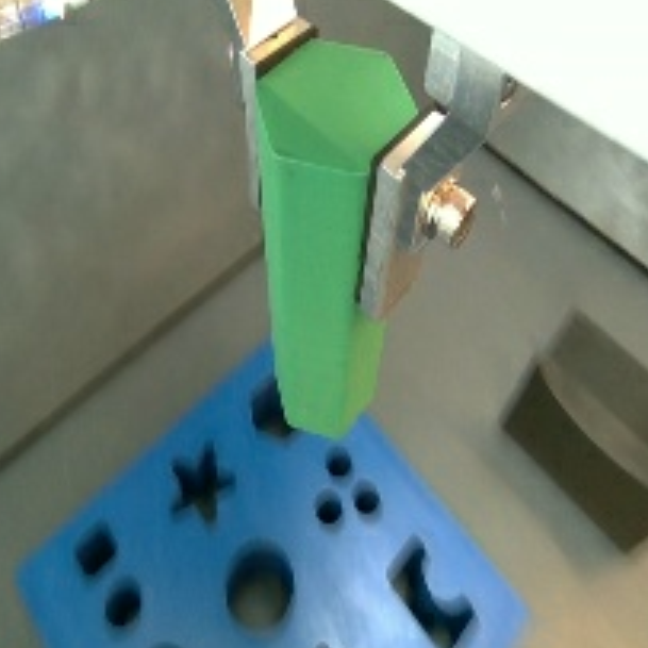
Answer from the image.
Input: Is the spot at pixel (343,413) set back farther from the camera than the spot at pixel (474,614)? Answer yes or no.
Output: No.
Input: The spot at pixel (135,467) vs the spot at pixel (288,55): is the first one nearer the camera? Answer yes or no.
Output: No.
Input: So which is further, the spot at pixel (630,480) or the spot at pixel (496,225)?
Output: The spot at pixel (496,225).
